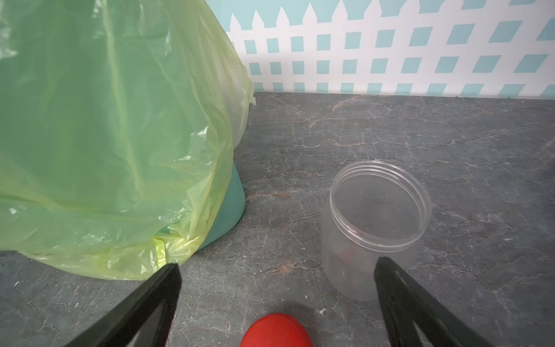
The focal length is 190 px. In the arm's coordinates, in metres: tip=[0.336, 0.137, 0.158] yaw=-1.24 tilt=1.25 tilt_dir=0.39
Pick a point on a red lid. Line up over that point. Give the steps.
Red lid: at (276, 330)
Going straight down, the gripper lands at: (294, 324)
Error right in the image ~ -0.017 m
Error up in the image ~ -0.005 m
Image right, in the arm's axes = (cos(yaw), sin(yaw)) = (cos(-1.24), sin(-1.24)) = (0.325, -0.946)
Image up, in the arm's axes = (-sin(yaw), cos(yaw)) = (0.946, 0.325)
Move = error right * image right + error up * image up = -0.017 * (0.325, -0.946) + (-0.005) * (0.946, 0.325) = (-0.010, 0.014) m
Target = tip + move = (0.336, 0.137) + (-0.010, 0.014) = (0.326, 0.151) m
Length of the move = sqrt((-0.010)**2 + 0.014**2) = 0.017 m
Lined up before the move (within 0.02 m)? 0.017 < 0.02, so yes
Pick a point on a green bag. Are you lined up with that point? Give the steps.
Green bag: at (126, 84)
Going straight down, the gripper lands at: (294, 324)
Error right in the image ~ -0.074 m
Error up in the image ~ 0.076 m
Image right, in the arm's axes = (cos(yaw), sin(yaw)) = (cos(-1.24), sin(-1.24)) = (0.325, -0.946)
Image up, in the arm's axes = (-sin(yaw), cos(yaw)) = (0.946, 0.325)
Move = error right * image right + error up * image up = -0.074 * (0.325, -0.946) + 0.076 * (0.946, 0.325) = (0.048, 0.095) m
Target = tip + move = (0.336, 0.137) + (0.048, 0.095) = (0.384, 0.232) m
Length of the move = sqrt(0.048**2 + 0.095**2) = 0.106 m
Lined up (within 0.02 m)? 0.106 >= 0.02, so no
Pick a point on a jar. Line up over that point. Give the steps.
Jar: at (359, 235)
Going straight down, the gripper lands at: (294, 324)
Error right in the image ~ 0.051 m
Error up in the image ~ 0.029 m
Image right, in the arm's axes = (cos(yaw), sin(yaw)) = (cos(-1.24), sin(-1.24)) = (0.325, -0.946)
Image up, in the arm's axes = (-sin(yaw), cos(yaw)) = (0.946, 0.325)
Move = error right * image right + error up * image up = 0.051 * (0.325, -0.946) + 0.029 * (0.946, 0.325) = (0.044, -0.039) m
Target = tip + move = (0.336, 0.137) + (0.044, -0.039) = (0.380, 0.098) m
Length of the move = sqrt(0.044**2 + (-0.039)**2) = 0.059 m
Lined up before the move (within 0.02 m)? 0.059 >= 0.02, so no
